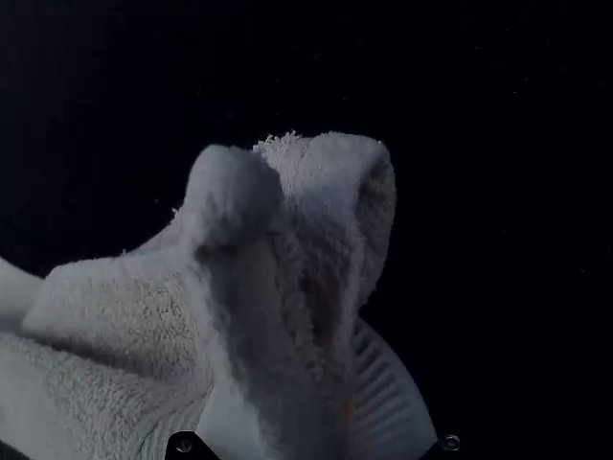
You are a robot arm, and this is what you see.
The surface at x=33, y=172 — depth? A rough figure will do. Spell it out.

Twenty-five centimetres.

Work out how far the surface at x=232, y=116 is from the camera's viewpoint. A rough figure will do. Spell it out.

Sixteen centimetres.

What's the 3D distance the surface at x=3, y=232 to the surface at x=11, y=152? A rough figure will do. Spell it out.

Five centimetres.

Depth reading at the surface at x=3, y=232? A rough figure will do. Spell it out.

Twenty-eight centimetres.

How far into the scene is the surface at x=11, y=152, counting from the camera? A rough figure will do. Spell it out.

Twenty-eight centimetres.

I'd like to know the distance between the surface at x=77, y=57 and the surface at x=42, y=90. A rough figure will do. Spell it out.

Four centimetres.

